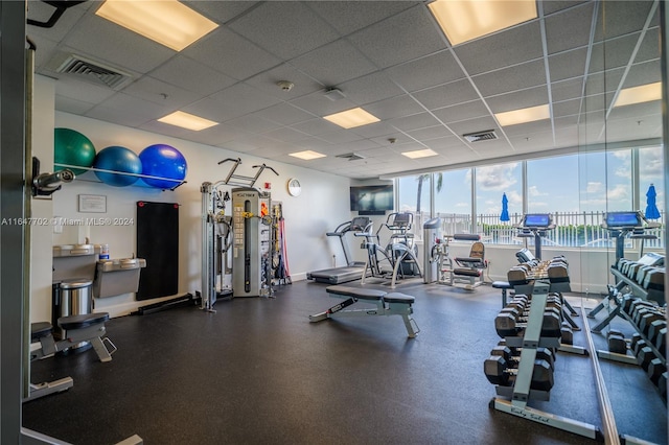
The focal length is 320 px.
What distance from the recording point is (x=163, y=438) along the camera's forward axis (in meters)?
1.90

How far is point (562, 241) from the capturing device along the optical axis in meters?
6.56

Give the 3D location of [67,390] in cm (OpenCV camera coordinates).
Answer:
(-208, 131, 247)

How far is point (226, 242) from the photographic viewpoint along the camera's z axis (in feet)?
18.9

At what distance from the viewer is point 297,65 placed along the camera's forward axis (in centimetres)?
303

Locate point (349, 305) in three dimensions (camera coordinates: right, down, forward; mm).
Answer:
(220, 1205, 4586)

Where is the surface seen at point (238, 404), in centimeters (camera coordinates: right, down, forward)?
(-68, 130, 225)

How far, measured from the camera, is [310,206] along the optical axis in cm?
806

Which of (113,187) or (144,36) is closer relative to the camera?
(144,36)

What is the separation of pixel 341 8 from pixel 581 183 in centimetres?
370

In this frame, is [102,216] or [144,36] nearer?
[144,36]

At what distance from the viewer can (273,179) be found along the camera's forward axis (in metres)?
7.08

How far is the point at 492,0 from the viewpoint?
2.25 meters

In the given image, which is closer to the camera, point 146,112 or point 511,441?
point 511,441

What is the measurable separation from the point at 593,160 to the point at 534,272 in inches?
58.8

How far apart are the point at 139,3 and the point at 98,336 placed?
9.44ft

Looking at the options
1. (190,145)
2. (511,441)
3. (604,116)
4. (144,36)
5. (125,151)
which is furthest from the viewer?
(190,145)

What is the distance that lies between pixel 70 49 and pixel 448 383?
14.0 ft

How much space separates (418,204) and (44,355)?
8107mm

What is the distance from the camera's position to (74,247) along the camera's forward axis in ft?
12.7

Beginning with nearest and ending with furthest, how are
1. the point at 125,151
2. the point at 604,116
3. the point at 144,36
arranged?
the point at 144,36
the point at 604,116
the point at 125,151

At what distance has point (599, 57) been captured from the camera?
278cm

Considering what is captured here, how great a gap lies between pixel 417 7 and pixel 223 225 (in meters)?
4.72
